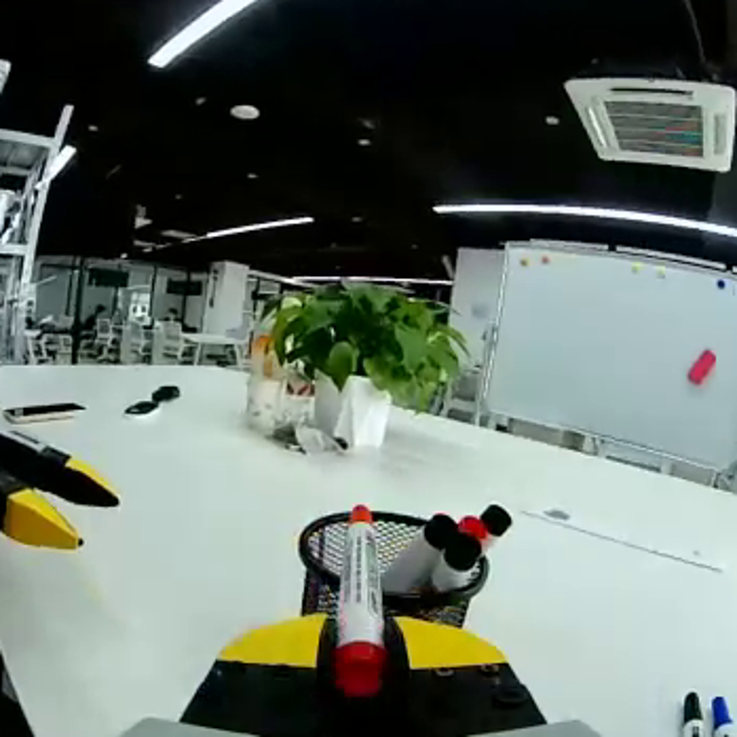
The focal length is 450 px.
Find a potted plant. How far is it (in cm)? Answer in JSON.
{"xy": [364, 357], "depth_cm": 71.7}
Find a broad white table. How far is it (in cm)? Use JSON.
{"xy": [163, 516], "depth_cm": 40.6}
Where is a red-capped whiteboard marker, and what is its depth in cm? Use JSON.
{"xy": [357, 590], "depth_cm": 13.7}
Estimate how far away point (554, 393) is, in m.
1.317
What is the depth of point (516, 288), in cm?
137.4
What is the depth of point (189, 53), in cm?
201.4
